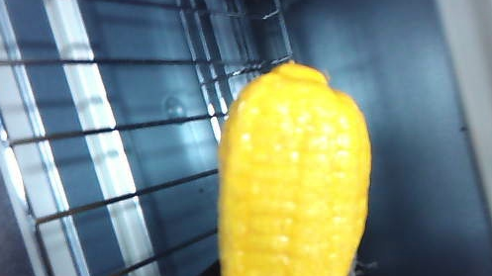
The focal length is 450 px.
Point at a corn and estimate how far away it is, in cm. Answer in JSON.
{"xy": [295, 160], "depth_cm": 9.8}
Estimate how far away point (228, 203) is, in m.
0.103
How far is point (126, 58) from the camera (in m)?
0.229
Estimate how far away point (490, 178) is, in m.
0.116
